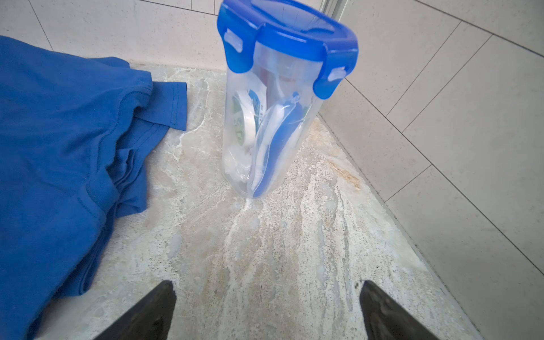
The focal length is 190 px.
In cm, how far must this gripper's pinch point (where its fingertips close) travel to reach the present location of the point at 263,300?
7.5

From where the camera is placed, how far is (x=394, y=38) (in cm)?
29.0

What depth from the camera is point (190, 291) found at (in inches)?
5.90

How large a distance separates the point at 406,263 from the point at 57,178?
350 millimetres

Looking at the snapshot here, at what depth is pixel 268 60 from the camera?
0.103 meters

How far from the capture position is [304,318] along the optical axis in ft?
0.513

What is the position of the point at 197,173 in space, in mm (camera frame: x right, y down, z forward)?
(-73, -10, 217)

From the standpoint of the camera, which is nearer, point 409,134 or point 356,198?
point 356,198

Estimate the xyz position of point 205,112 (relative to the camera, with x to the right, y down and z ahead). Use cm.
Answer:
(-8.5, -9.9, 28.6)

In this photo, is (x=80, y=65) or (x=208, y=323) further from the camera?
(x=80, y=65)

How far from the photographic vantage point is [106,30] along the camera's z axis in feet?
1.002

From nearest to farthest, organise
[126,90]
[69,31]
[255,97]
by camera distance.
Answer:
[255,97], [126,90], [69,31]

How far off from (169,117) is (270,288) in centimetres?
22.9

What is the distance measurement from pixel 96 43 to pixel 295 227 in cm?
41.7

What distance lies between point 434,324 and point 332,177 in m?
0.169

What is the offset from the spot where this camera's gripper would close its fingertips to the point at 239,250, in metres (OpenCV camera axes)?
(-0.020, 0.008, 0.083)

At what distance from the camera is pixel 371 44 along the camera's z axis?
32.4cm

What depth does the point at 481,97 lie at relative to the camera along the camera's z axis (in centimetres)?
21.3

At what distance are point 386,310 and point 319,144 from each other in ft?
0.836

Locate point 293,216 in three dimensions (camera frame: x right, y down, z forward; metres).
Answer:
(0.035, 0.035, 0.213)

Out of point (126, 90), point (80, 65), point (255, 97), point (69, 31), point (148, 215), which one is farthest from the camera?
point (69, 31)

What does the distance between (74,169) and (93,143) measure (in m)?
0.033

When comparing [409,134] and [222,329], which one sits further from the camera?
[409,134]

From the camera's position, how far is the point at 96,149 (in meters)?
0.189

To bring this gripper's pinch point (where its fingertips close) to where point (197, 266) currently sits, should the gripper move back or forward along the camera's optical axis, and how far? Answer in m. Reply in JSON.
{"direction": "forward", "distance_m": 0.066}

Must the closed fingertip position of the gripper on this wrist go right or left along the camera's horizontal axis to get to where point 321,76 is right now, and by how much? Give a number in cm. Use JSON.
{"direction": "right", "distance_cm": 3.5}

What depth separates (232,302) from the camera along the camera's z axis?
15.2 cm
